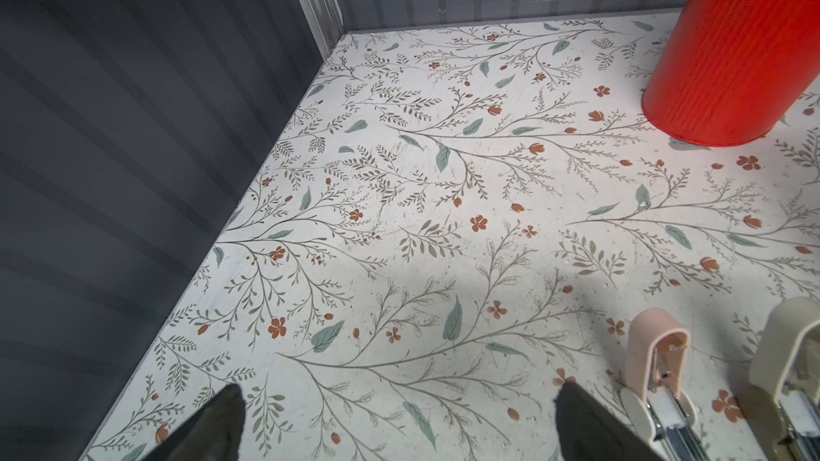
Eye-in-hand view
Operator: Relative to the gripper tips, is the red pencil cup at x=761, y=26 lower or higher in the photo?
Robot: Higher.
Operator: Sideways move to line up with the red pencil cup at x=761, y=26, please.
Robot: 25.5 centimetres to the right.
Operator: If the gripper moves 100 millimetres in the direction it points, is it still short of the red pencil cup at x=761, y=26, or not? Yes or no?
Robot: Yes.
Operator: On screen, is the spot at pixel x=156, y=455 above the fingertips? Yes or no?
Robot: No.
